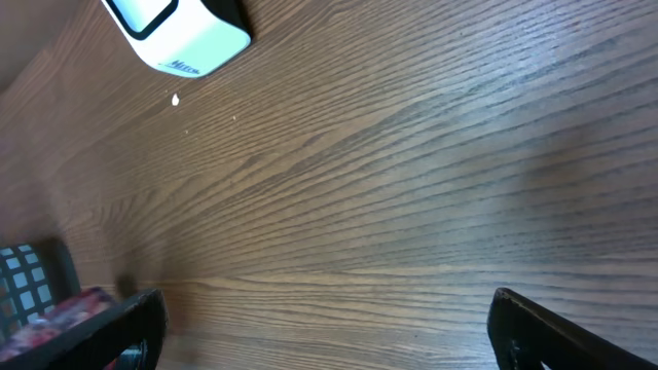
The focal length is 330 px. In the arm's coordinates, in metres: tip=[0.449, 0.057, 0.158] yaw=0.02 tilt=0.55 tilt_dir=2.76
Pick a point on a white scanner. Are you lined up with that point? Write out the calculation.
White scanner: pixel (186, 35)
Where the gripper would land: (442, 189)
Error right in the image ≈ -0.192 m
Error up in the image ≈ 0.111 m
Image right, in the arm's axes = (cos(yaw), sin(yaw)) = (cos(0.02), sin(0.02)) = (1.000, 0.020)
Image up, in the arm's axes = (-sin(yaw), cos(yaw)) = (-0.020, 1.000)
Move = error right × image right + error up × image up = -0.192 × (1.000, 0.020) + 0.111 × (-0.020, 1.000) = (-0.194, 0.107) m
New position = tip + move = (0.449, 0.057) + (-0.194, 0.107) = (0.255, 0.164) m
Distance to move = √((-0.194)² + 0.107²) = 0.222 m
Lined up (within 0.02 m)? 0.222 ≥ 0.02, so no
